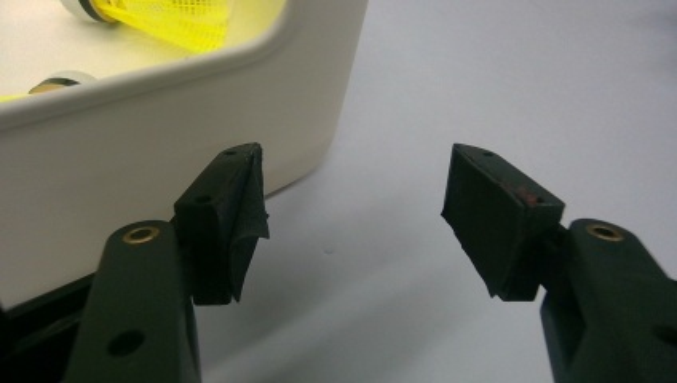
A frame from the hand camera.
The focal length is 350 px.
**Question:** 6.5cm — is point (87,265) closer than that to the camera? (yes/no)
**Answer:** No

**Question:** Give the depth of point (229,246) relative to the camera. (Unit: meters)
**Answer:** 0.079m

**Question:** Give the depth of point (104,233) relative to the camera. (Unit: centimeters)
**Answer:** 10.3cm

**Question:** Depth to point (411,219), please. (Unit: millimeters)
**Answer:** 166mm

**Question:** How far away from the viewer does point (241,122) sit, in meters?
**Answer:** 0.103m

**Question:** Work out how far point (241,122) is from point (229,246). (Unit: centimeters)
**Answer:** 4.1cm

